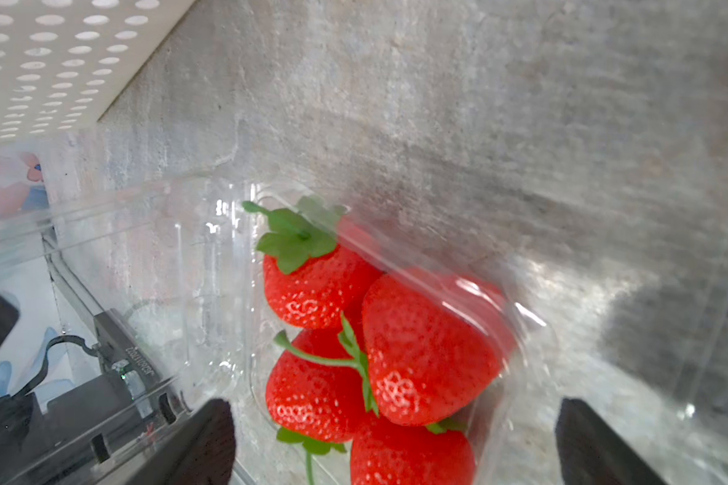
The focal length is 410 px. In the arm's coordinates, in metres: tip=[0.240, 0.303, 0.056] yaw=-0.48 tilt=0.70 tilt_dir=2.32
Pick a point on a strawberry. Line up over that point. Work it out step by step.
Strawberry: at (414, 468)
Going straight down, the gripper lands at: (457, 367)
Gap right in the image ≈ -0.009 m
Gap up in the image ≈ -0.032 m
Image right, in the arm's axes = (cos(yaw), sin(yaw)) = (cos(-0.48), sin(-0.48)) = (0.887, -0.462)
Image up, in the arm's axes = (-sin(yaw), cos(yaw)) = (0.462, 0.887)
Move = gap right * image right + gap up * image up = -0.009 * (0.887, -0.462) + (-0.032) * (0.462, 0.887) = (-0.023, -0.024) m
Target = tip + move = (0.240, 0.303) + (-0.023, -0.024) = (0.217, 0.279) m
Length of the move = sqrt((-0.023)^2 + (-0.024)^2) = 0.033 m
Lined up before moving (within 0.02 m)? 0.033 >= 0.02, so no
